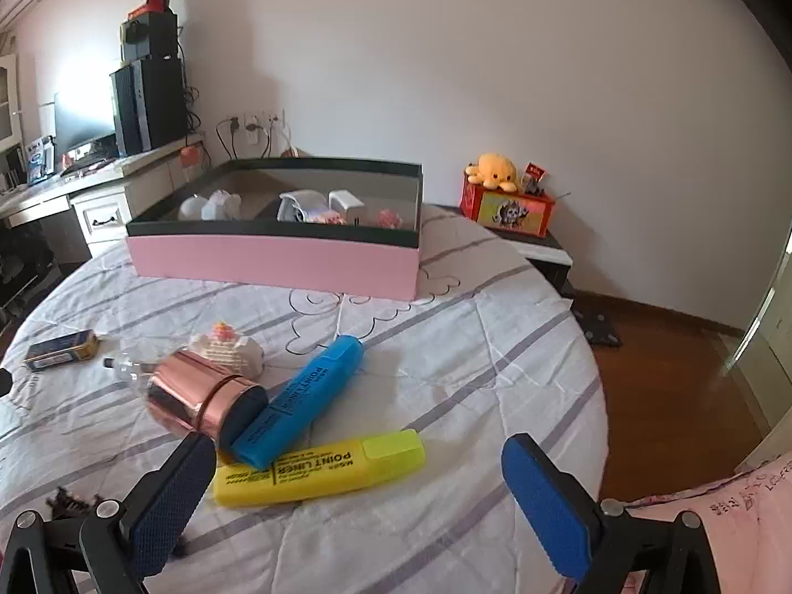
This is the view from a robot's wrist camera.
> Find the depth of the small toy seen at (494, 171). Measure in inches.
Depth: 40.2 inches.
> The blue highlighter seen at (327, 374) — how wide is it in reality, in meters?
About 0.023 meters across.
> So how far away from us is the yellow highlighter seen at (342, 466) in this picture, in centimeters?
Depth: 14.9 centimeters.
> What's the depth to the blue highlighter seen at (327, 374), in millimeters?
It's roughly 190 millimeters from the lens.
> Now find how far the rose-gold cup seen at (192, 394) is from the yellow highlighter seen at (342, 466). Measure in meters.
Around 0.078 meters, point to point.
